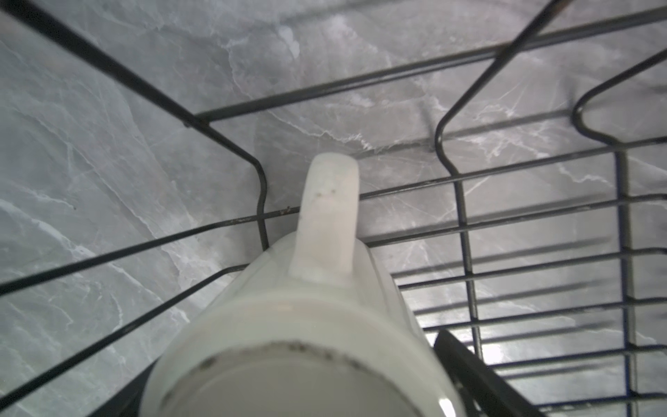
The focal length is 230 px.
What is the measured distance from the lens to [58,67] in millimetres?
150

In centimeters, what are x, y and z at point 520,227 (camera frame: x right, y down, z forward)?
(12.1, 1.0, 14.1)

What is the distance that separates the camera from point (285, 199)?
0.485 ft

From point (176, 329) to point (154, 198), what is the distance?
86 mm

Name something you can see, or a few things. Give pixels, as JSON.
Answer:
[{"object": "wires", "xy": [458, 177]}]

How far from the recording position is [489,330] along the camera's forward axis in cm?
14.8

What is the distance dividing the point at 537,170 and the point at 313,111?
0.138 m

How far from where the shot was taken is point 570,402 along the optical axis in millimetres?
150

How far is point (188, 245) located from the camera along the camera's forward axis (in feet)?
0.509

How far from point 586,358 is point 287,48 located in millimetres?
259

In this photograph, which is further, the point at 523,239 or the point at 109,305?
the point at 109,305

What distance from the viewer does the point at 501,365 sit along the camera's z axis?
15.0 cm

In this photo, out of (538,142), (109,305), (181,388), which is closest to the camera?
(181,388)

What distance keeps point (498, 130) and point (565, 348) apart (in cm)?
13.6

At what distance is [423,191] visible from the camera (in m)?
0.143

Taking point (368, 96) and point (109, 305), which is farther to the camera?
point (109, 305)

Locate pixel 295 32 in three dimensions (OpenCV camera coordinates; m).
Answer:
(-0.016, -0.099, 0.138)

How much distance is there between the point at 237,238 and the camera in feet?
0.499
